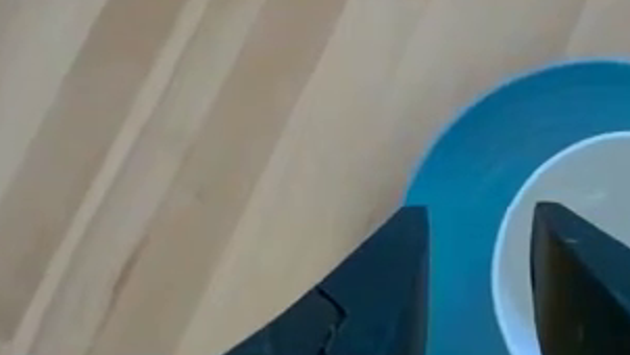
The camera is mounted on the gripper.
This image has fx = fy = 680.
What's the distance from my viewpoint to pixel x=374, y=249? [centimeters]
Depth: 8.7 centimeters.
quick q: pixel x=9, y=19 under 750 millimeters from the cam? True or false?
True.
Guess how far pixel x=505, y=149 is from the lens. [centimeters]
Roughly 40.7 centimeters from the viewpoint.
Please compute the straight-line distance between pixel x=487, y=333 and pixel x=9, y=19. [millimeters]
That's roughly 365 millimeters.
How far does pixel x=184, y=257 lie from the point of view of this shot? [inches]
Around 17.3 inches.
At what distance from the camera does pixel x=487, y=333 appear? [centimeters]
40.9 centimeters or so.
